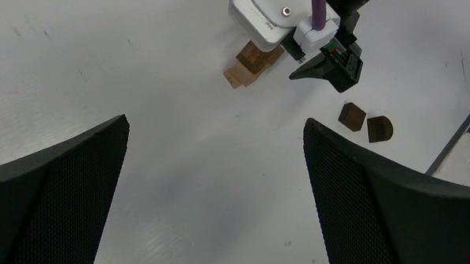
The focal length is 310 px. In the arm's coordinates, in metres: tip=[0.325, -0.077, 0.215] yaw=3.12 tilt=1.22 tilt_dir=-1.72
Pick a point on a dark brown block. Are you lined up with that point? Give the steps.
Dark brown block: pixel (352, 116)
Going straight down, the gripper lands at: (158, 158)
Gap right in the picture ≈ 0.260 m
Gap up in the picture ≈ 0.066 m
Picture right, in the arm's axes = (cos(yaw), sin(yaw)) = (cos(3.12), sin(3.12)) = (-1.000, 0.022)
Picture up, in the arm's axes = (-sin(yaw), cos(yaw)) = (-0.022, -1.000)
Move = gap right × picture right + gap up × picture up = 0.260 × (-1.000, 0.022) + 0.066 × (-0.022, -1.000) = (-0.261, -0.060) m
Target = tip + move = (0.325, -0.077) + (-0.261, -0.060) = (0.064, -0.137) m
Distance to move = √((-0.261)² + (-0.060)²) = 0.268 m
Lined up (within 0.02 m)? 0.268 ≥ 0.02, so no
